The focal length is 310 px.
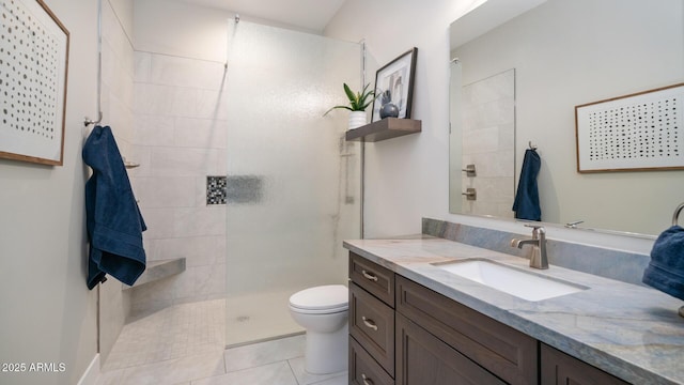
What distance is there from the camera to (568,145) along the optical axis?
3.81 ft

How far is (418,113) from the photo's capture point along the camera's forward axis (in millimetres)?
1918

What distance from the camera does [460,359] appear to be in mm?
900

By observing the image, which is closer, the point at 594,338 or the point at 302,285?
the point at 594,338

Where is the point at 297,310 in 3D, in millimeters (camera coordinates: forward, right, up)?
(1822, -263, -700)

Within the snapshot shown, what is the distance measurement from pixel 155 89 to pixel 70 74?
5.11 feet

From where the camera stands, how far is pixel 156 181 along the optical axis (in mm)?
2891

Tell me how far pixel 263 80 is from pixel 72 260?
153 cm

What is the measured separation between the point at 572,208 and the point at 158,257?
3.16 metres

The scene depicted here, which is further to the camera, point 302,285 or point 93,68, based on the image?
point 302,285

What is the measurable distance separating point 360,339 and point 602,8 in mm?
1629

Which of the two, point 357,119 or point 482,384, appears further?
point 357,119

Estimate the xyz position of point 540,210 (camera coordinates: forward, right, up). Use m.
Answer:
(1.26, 0.81, -0.07)

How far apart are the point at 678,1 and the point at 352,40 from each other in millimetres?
2245

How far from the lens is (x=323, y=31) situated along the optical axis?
11.3 ft

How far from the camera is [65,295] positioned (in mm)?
1399

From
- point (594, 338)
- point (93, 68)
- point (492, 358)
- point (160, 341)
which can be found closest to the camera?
point (594, 338)

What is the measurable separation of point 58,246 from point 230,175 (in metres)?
1.00

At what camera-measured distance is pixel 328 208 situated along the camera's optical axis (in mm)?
2451

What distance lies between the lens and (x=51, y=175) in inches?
50.7

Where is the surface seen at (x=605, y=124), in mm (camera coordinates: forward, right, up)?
(1052, 901, 232)

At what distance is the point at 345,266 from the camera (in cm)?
254

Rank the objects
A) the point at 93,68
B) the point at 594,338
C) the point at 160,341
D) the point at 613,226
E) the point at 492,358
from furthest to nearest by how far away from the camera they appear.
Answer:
the point at 160,341, the point at 93,68, the point at 613,226, the point at 492,358, the point at 594,338
